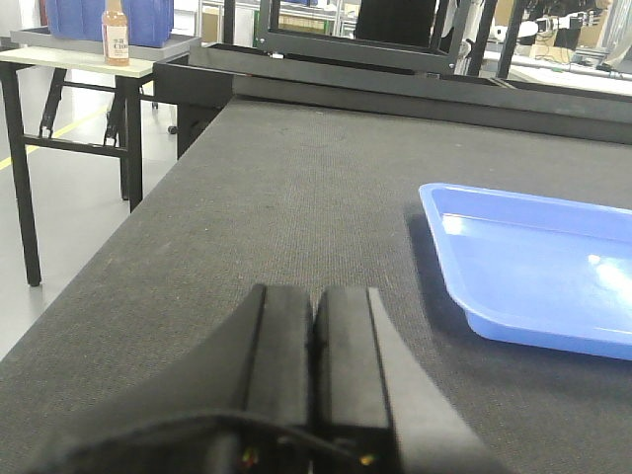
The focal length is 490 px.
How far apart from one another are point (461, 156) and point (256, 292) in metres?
0.732

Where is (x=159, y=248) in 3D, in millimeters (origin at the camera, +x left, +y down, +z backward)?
(125, 29, -422)

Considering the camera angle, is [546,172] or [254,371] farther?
[546,172]

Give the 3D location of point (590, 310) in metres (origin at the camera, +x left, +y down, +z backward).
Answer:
(-0.232, 0.077, -0.399)

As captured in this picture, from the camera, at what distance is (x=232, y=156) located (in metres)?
0.661

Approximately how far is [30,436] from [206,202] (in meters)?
0.301

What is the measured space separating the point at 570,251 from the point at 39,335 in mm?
474

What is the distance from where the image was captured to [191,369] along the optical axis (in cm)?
7.7

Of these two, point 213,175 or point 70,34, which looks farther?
point 70,34

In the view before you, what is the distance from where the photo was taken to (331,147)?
29.48 inches

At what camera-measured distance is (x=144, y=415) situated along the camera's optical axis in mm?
63

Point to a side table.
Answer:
(80,59)

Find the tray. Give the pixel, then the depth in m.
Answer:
(538, 268), 0.455 m

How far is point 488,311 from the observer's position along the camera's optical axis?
327mm

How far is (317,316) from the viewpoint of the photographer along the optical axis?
100mm

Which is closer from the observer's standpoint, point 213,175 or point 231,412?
point 231,412

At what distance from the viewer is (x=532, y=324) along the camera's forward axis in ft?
1.073

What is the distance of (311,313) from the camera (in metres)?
0.100

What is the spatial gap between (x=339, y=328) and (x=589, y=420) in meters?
0.275
